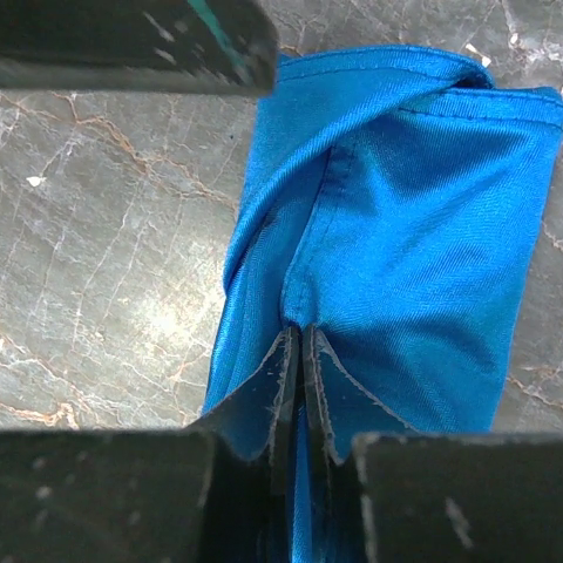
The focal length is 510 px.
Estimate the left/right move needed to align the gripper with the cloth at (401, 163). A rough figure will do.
3 cm right.
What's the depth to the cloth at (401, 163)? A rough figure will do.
About 14 cm.
